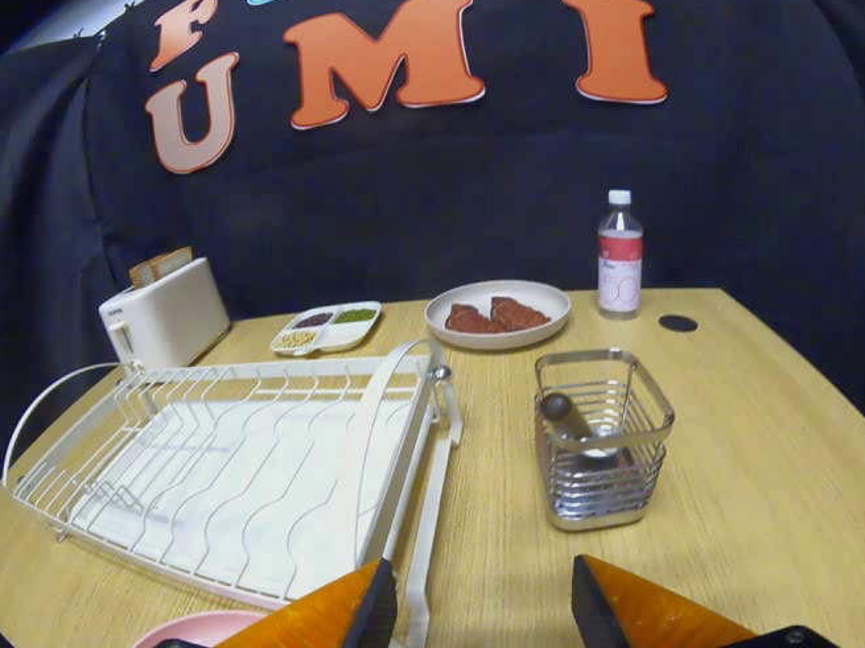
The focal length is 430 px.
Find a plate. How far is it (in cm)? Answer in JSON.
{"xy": [530, 292], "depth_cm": 61.1}
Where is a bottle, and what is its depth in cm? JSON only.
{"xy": [617, 232], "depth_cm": 48.6}
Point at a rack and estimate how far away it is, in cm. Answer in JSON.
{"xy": [230, 470], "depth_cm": 33.9}
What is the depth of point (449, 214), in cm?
64.7
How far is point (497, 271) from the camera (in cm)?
69.8
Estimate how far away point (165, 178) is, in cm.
62.4
